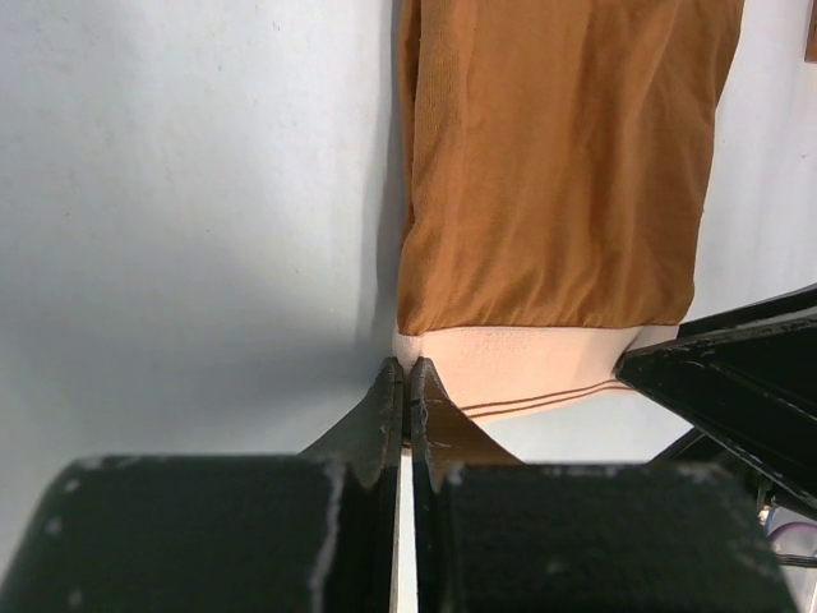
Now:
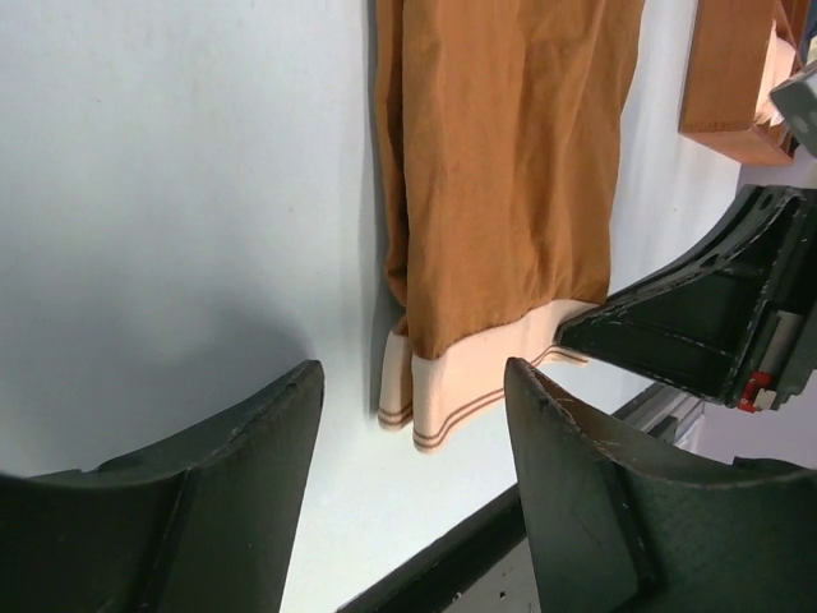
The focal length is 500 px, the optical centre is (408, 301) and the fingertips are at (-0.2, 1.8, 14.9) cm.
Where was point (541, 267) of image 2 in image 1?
[604, 272]
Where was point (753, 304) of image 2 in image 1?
out of view
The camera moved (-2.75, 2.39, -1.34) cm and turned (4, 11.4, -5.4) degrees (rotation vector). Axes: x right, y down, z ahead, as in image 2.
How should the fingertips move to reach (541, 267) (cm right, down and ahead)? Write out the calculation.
In image 1: (604, 272)
Lens distortion: small
With the camera's turn undone = (604, 272) rotated by (-4, -11.4, 5.4) degrees = (496, 321)
Shift in y = 321 − 267 = 54 px
Pixels from centre = 321 − 301 = 20 px
Depth = (focal length × move down − pixels from centre × move ahead) / shift = (500 × 2.39 − 20 × (-1.34)) / 54 = (1195 − (-26.8)) / 54 = 1221.8 / 54 = 22.6 cm
Right of the camera = (x − centre x) × depth / focal length = (541 − 408) × 22.6 / 500 = 6.0 cm
Down from the camera = (y − centre y) × depth / focal length = (267 − 301) × 22.6 / 500 = -1.5 cm
Offset = (right, down, depth) − fingertips = (6.0, -1.5, 22.6) − (-0.2, 1.8, 14.9) = (6.2, -3.3, 7.7) cm
Would the fingertips close on that exact spot? no
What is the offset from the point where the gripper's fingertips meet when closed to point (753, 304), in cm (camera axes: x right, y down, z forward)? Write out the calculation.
In image 1: out of view, so can't triangulate
Depth ≈ 22.4 cm
Right of the camera ≈ 15.7 cm
Down from the camera ≈ 0.2 cm
Offset = (right, down, depth) − fingertips = (15.7, 0.2, 22.4) − (-0.2, 1.8, 14.9) = (15.9, -1.6, 7.5) cm
Would the fingertips close on that exact spot? no
